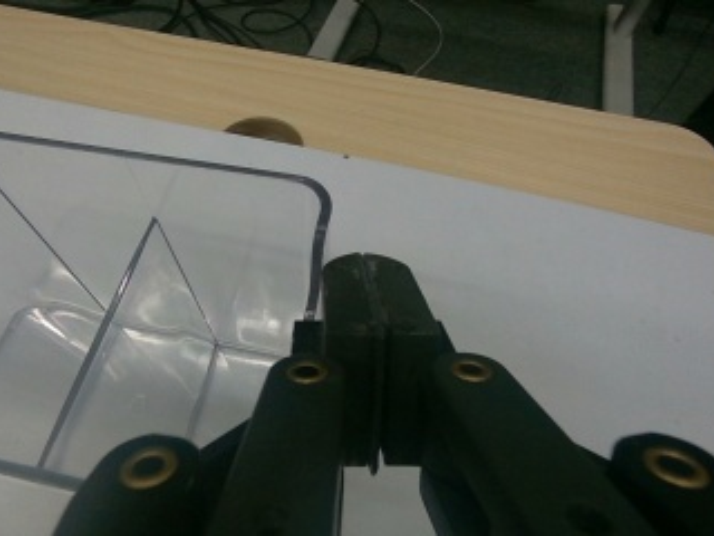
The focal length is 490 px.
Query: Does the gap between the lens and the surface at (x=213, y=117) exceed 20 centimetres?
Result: Yes
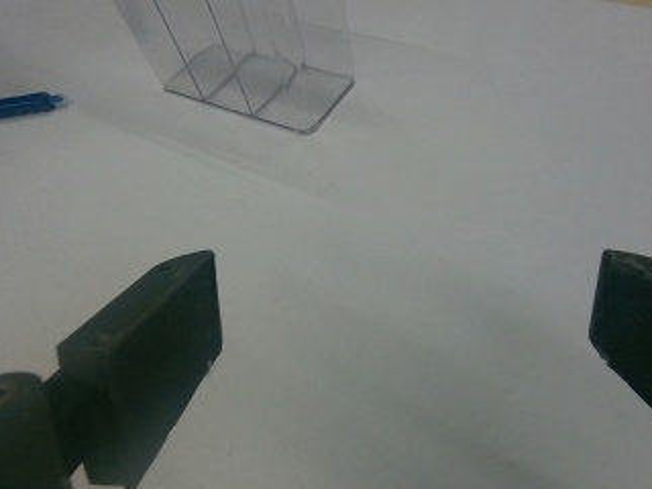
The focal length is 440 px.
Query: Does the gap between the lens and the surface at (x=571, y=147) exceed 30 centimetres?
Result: No
